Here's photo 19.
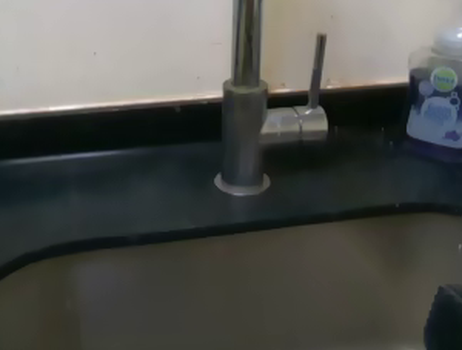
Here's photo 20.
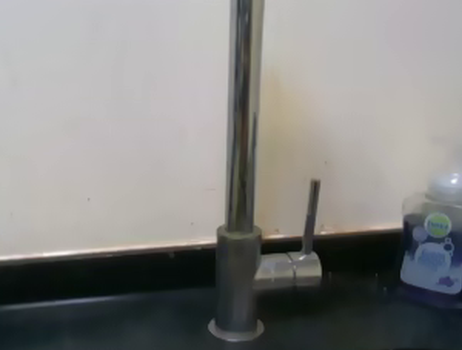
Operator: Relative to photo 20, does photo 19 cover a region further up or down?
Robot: down
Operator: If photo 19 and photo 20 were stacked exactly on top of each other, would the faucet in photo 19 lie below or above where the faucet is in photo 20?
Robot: above
